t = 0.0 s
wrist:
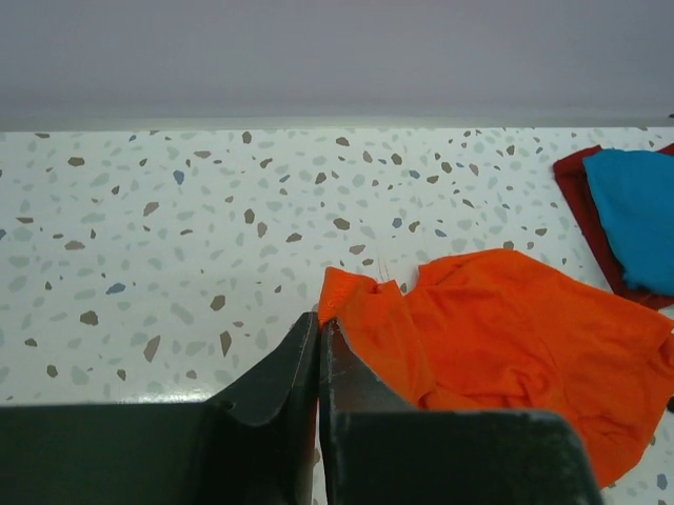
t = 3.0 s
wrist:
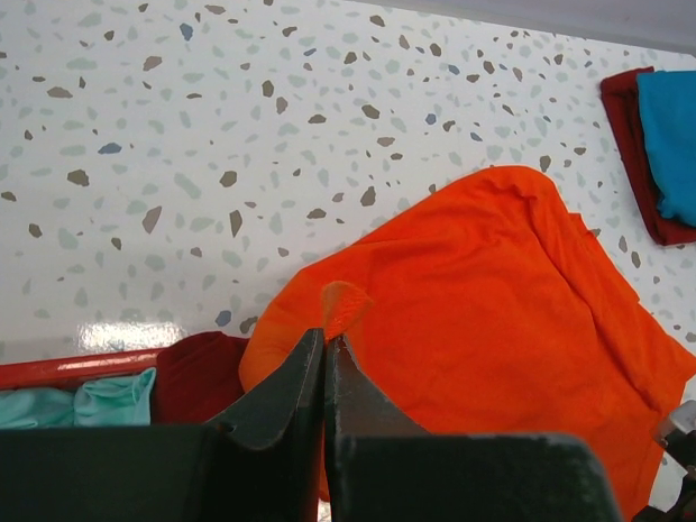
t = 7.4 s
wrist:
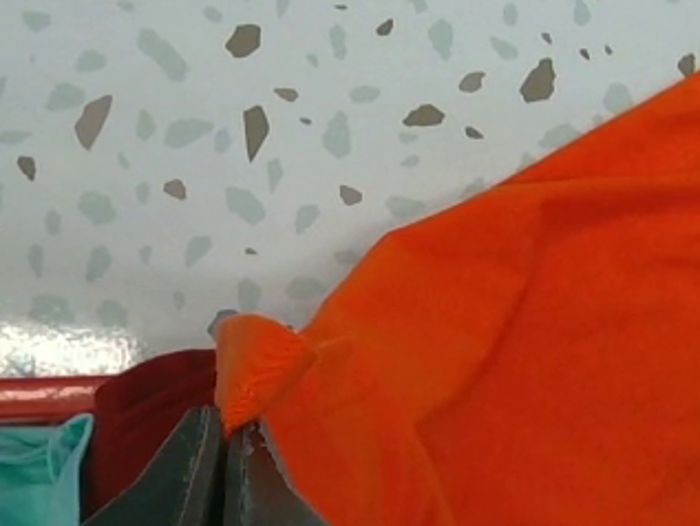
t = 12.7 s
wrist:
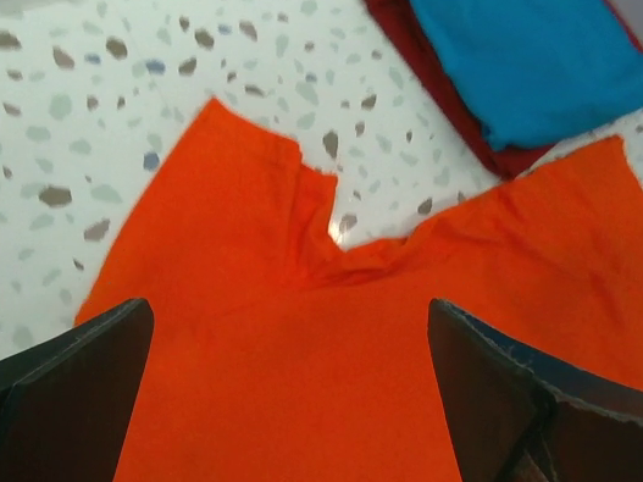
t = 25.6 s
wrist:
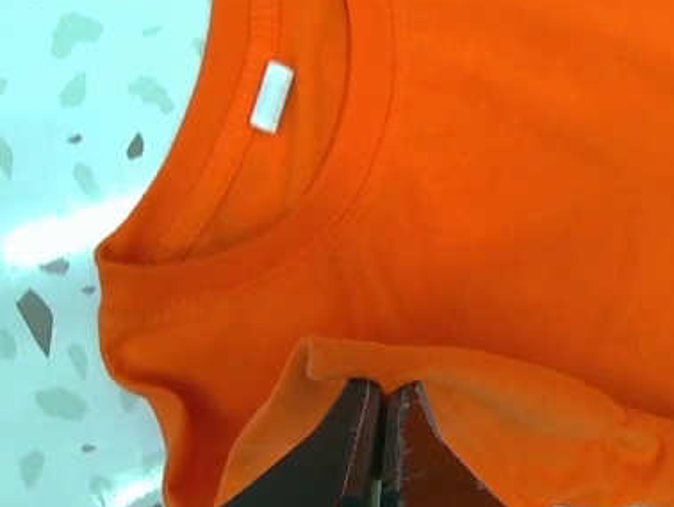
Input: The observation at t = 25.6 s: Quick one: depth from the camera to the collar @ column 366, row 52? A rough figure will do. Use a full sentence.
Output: The depth of the collar @ column 366, row 52 is 284 millimeters.
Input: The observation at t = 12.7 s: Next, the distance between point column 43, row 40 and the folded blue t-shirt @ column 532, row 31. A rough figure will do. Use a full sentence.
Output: The Euclidean distance from point column 43, row 40 to the folded blue t-shirt @ column 532, row 31 measures 413 millimeters.
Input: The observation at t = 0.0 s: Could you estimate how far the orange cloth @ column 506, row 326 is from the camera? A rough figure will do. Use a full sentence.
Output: The camera is separated from the orange cloth @ column 506, row 326 by 464 millimeters.
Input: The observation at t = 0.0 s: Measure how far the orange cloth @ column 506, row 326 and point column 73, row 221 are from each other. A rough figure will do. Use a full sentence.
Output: Measured point to point, the orange cloth @ column 506, row 326 and point column 73, row 221 are 508 millimeters apart.
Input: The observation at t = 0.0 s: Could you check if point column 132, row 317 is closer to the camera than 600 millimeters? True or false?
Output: True
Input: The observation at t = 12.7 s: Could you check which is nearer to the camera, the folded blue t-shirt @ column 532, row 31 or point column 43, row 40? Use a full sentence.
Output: Depth-wise, of the folded blue t-shirt @ column 532, row 31 and point column 43, row 40, the nearer is point column 43, row 40.
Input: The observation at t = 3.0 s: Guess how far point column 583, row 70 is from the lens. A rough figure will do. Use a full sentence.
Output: Along the camera's viewing axis, point column 583, row 70 is 577 millimeters out.
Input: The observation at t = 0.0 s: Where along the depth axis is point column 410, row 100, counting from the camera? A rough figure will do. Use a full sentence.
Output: The distance between the lens and point column 410, row 100 is 581 millimeters.
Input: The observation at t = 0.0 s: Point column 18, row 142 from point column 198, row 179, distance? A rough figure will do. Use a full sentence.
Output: The segment joining point column 18, row 142 and point column 198, row 179 has a length of 222 millimeters.
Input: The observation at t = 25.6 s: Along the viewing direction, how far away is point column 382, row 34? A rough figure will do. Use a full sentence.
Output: By my estimate, point column 382, row 34 is 284 millimeters from the camera.
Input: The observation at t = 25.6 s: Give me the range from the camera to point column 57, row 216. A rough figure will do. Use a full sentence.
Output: Relative to the camera, point column 57, row 216 sits at a depth of 294 millimeters.
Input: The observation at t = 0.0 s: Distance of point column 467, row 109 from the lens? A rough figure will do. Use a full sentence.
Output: The camera's distance to point column 467, row 109 comes out to 609 millimeters.
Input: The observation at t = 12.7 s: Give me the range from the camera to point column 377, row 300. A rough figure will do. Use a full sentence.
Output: The distance between the lens and point column 377, row 300 is 372 millimeters.
